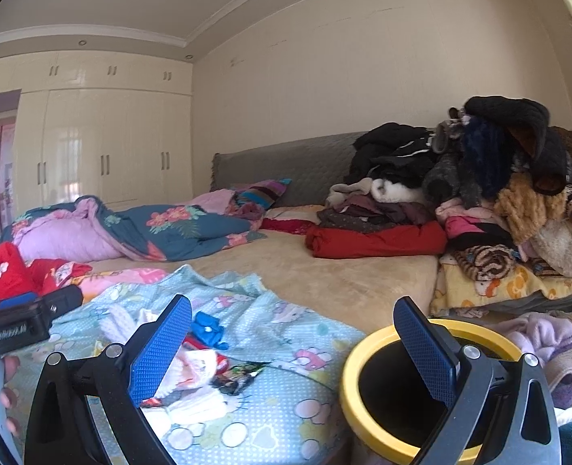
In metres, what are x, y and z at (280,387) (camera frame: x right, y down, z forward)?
(-0.008, 0.202, 0.278)

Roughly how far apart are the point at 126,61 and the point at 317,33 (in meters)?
2.30

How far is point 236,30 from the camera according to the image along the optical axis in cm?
210.9

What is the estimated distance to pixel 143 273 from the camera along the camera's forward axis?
65.4cm

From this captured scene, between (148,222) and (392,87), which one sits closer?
(148,222)

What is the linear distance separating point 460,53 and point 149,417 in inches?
82.38

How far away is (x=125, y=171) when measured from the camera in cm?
235.5

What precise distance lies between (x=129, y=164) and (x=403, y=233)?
2.84 metres

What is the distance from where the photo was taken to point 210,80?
101.64 inches

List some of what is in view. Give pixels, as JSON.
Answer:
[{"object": "yellow-rimmed bin", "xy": [379, 421]}]

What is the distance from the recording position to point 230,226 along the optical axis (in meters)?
1.18

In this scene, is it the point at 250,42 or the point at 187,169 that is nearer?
the point at 250,42

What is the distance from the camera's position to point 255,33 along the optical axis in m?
2.03

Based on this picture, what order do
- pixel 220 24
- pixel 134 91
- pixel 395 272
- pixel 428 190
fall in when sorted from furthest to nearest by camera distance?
pixel 134 91
pixel 220 24
pixel 428 190
pixel 395 272

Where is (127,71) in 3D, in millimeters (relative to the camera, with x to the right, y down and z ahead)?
(-1950, -1945, 2079)

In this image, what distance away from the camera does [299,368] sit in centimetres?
30.8

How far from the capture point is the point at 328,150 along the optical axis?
1622 mm

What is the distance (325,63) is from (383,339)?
2054mm
